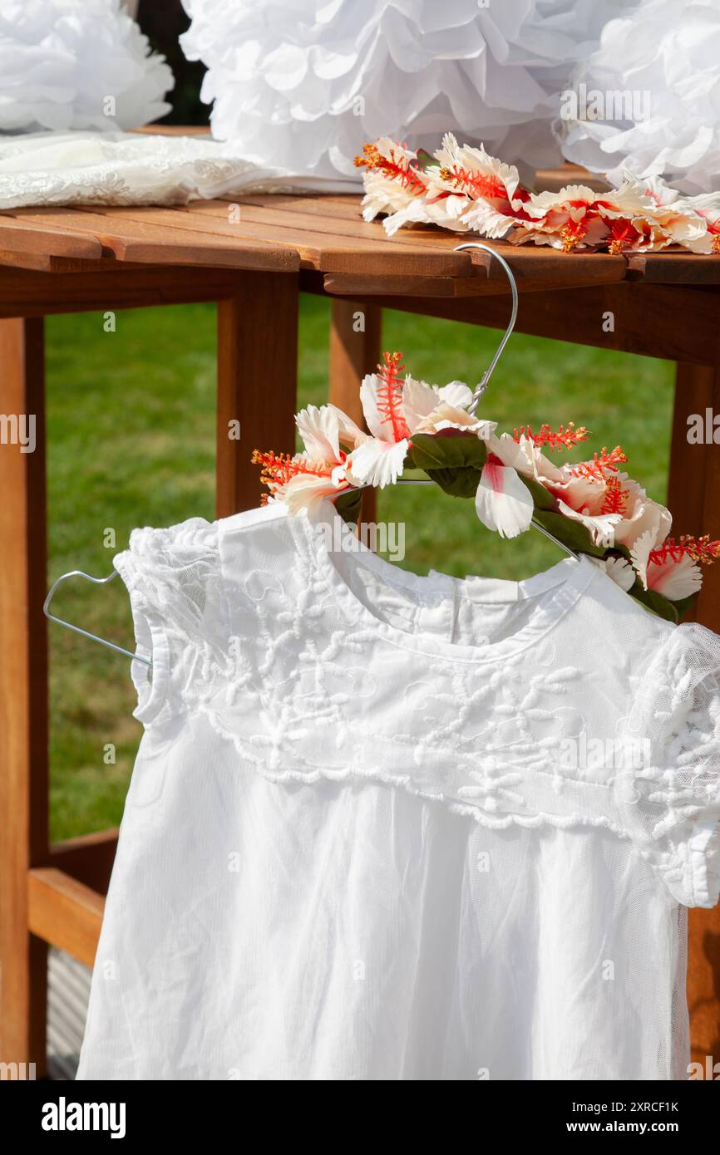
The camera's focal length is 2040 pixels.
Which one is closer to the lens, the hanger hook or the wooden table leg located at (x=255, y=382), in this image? hanger hook
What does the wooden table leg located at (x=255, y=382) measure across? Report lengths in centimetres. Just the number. 4.4
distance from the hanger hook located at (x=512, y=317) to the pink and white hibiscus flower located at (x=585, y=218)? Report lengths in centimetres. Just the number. 7.6
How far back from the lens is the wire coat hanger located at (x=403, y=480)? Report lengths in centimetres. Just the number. 83.2
